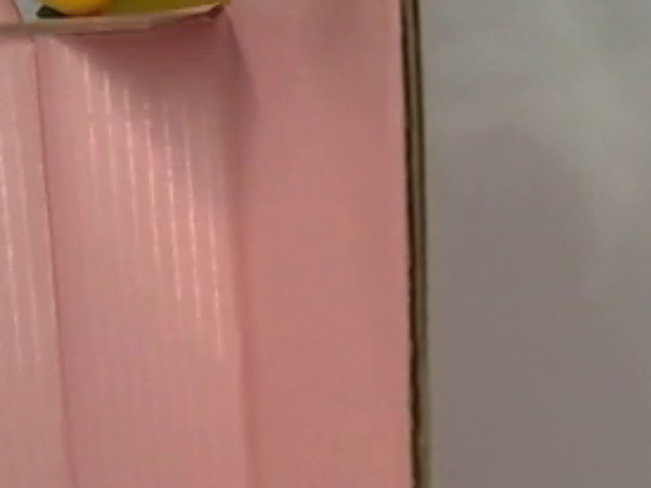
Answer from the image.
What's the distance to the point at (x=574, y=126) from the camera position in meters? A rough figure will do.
0.31 m
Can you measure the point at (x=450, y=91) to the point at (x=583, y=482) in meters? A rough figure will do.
0.14 m
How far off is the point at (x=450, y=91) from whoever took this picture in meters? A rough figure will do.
0.32 m
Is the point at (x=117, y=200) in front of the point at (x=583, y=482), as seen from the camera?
yes
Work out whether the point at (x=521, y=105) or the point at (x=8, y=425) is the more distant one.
the point at (x=521, y=105)
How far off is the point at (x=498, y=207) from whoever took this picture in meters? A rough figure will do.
0.30 m
